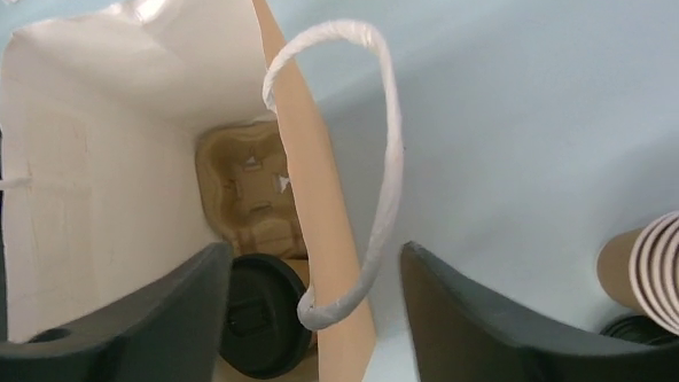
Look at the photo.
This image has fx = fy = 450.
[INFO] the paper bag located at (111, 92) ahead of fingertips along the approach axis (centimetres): 14
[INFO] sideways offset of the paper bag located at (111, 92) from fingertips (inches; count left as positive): 5
